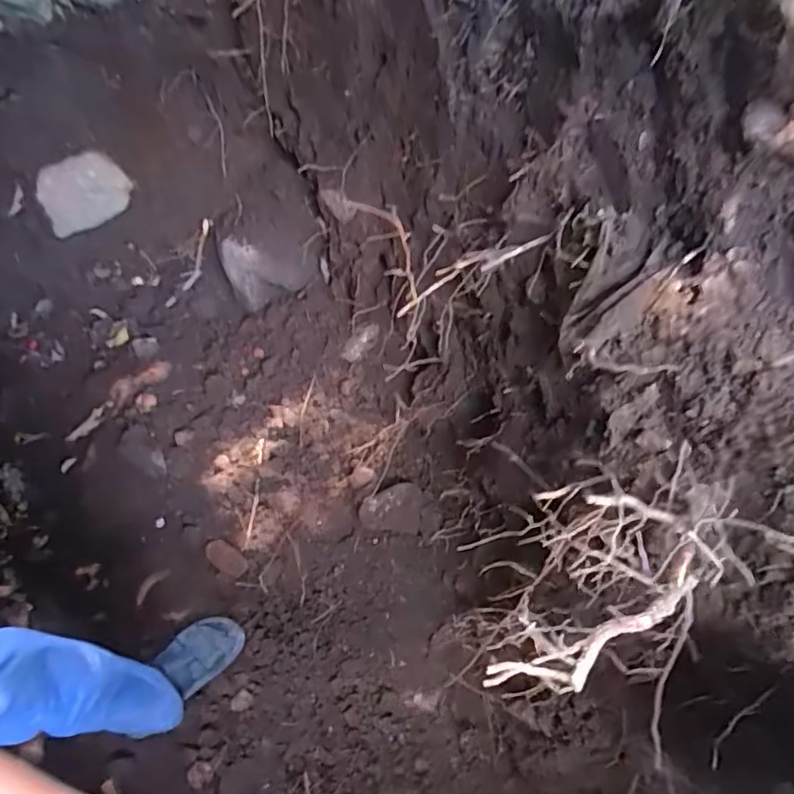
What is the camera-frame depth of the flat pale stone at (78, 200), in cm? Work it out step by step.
Opposite edges: (44, 215), (126, 173)
Real size across the view ~ 19.4 cm
Apparent size = sqrt((126 - 44)**2 + (215 - 173)**2) = 92 px
Focal length ~ 590 px
Distance = focal length * real size / apparent size = 590 * 19.4 / 92 = 124.4 cm
